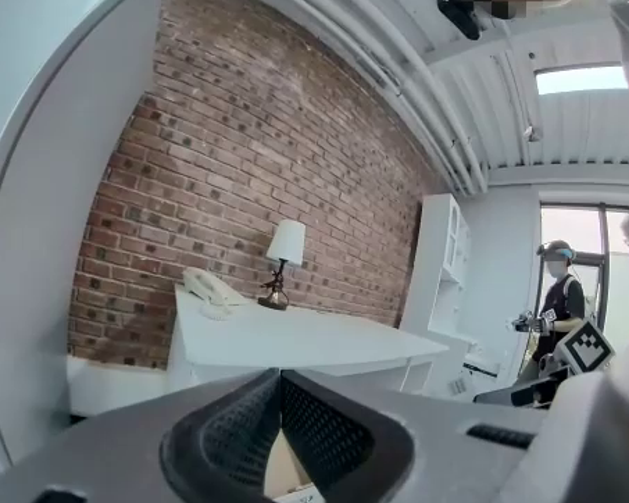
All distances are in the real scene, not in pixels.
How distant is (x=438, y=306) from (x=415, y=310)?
647 millimetres

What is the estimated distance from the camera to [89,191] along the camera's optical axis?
0.402m

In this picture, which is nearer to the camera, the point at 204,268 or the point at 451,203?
the point at 204,268

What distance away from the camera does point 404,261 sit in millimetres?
1779

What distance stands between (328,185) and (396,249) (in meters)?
0.832

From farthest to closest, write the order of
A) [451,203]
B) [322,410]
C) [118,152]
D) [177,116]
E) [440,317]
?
[440,317]
[451,203]
[177,116]
[118,152]
[322,410]

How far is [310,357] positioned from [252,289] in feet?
1.918

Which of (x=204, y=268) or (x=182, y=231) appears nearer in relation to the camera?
(x=182, y=231)

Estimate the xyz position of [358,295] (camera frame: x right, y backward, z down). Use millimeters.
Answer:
(303, -1403, 290)

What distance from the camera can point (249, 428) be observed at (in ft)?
0.226

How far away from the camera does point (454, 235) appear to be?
1.753 meters

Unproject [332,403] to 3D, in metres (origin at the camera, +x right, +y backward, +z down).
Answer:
(0.009, -0.071, 0.059)

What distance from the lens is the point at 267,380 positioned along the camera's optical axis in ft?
0.291

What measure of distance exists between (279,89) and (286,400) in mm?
1286

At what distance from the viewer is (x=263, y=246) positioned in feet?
3.083

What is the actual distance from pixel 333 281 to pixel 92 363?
1.258 m

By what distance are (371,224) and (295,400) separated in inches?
56.84

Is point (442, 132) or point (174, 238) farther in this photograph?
point (442, 132)

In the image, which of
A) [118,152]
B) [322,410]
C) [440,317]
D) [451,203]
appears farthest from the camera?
[440,317]

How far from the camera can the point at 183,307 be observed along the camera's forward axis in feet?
1.441

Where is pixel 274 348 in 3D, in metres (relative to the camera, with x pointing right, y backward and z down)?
(-0.077, -0.388, 0.195)

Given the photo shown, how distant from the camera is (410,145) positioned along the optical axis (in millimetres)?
1839

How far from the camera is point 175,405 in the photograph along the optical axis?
0.055 m
